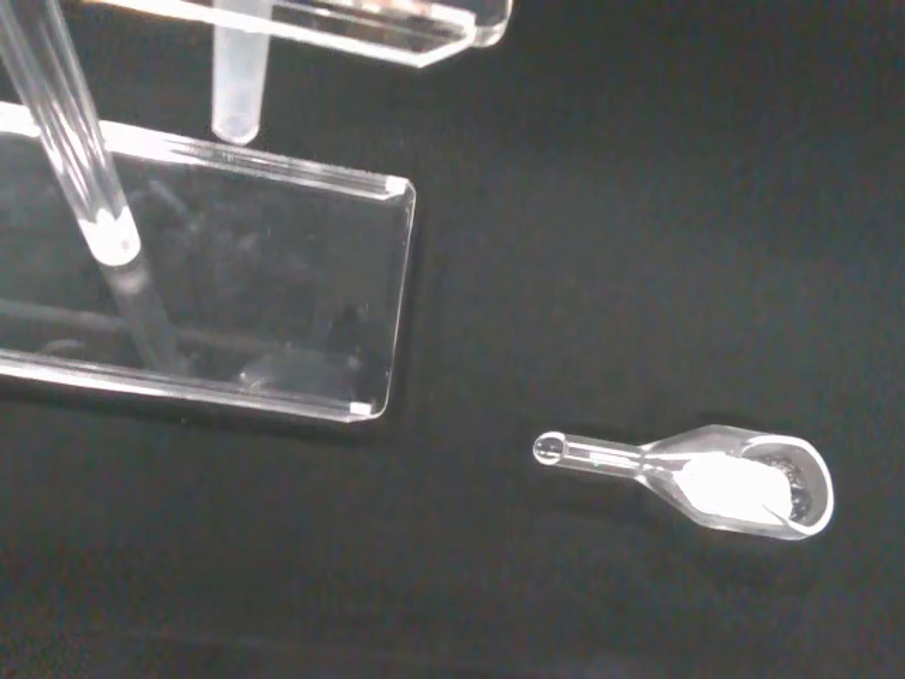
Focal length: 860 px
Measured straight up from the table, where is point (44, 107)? 9.7cm.
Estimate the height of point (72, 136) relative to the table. 8.4cm.
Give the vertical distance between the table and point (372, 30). 17.7cm.
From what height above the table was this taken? 29.3cm.
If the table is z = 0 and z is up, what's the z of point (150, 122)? 0.0cm.
